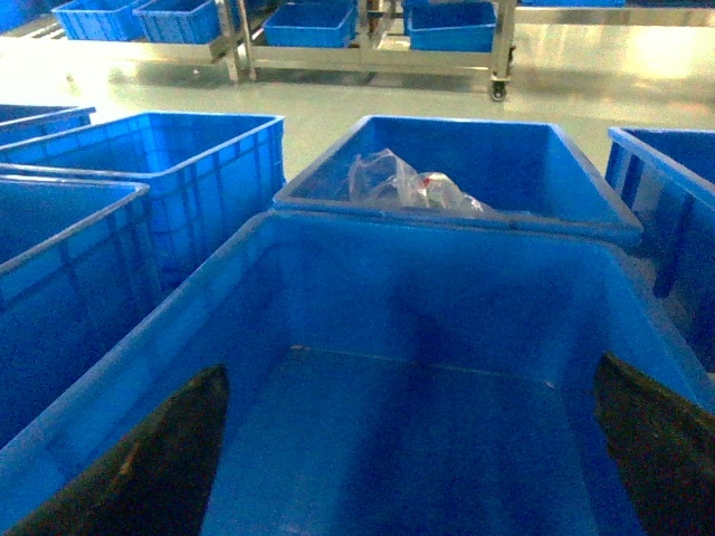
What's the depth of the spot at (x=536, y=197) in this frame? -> The range from the camera to the spot at (x=536, y=197) is 80.8 cm.
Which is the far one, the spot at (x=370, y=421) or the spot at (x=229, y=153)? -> Between the spot at (x=370, y=421) and the spot at (x=229, y=153), the more distant from the lens is the spot at (x=229, y=153).
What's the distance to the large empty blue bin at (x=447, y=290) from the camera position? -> The range from the camera to the large empty blue bin at (x=447, y=290) is 42.6 cm.
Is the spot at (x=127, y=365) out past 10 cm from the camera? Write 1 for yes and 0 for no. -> 1
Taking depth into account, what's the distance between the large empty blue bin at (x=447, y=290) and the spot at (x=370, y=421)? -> Measured point to point, the large empty blue bin at (x=447, y=290) and the spot at (x=370, y=421) are 14.0 cm apart.
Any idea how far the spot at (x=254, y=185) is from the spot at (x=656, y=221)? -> From the spot at (x=254, y=185) to the spot at (x=656, y=221) it is 61.5 cm.
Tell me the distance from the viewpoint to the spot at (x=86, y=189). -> The spot at (x=86, y=189) sits 50.9 cm from the camera.
